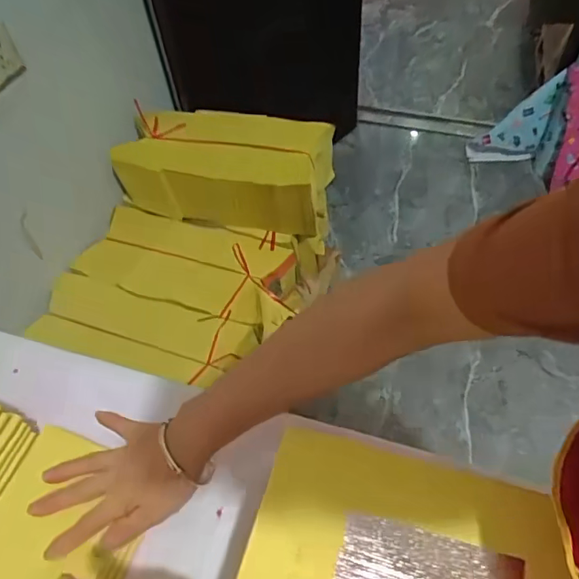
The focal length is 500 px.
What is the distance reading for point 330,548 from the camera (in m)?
0.304

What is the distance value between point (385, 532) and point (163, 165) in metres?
1.021

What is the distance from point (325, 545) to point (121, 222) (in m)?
1.165

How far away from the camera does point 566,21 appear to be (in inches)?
93.10

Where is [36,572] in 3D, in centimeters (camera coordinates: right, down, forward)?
(-19.9, 22.3, 38.9)

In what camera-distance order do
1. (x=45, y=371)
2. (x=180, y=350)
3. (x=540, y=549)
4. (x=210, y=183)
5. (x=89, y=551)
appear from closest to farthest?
(x=540, y=549) → (x=89, y=551) → (x=45, y=371) → (x=180, y=350) → (x=210, y=183)

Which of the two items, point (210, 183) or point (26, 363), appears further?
point (210, 183)

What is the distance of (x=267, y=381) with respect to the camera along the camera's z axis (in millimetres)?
350

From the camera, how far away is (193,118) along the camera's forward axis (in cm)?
124.9

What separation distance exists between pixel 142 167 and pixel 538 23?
2.220 metres

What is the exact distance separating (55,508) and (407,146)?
80.69 inches

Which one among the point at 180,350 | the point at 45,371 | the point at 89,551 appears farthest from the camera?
the point at 180,350

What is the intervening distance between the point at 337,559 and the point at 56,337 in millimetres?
972

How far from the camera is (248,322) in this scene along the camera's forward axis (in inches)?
42.74

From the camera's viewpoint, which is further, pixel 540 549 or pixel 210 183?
pixel 210 183

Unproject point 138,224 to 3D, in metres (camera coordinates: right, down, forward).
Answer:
(-0.395, -0.171, 1.304)

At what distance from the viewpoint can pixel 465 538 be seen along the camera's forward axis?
0.986 feet

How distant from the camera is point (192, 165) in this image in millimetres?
1165

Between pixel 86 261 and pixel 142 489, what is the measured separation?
96.8cm

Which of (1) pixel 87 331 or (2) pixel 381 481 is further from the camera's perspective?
(1) pixel 87 331

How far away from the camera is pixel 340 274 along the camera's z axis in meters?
1.657

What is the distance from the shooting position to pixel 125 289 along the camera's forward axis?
117.2 cm

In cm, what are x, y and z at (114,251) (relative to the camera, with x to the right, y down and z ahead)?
(-44.1, -9.6, 125.8)
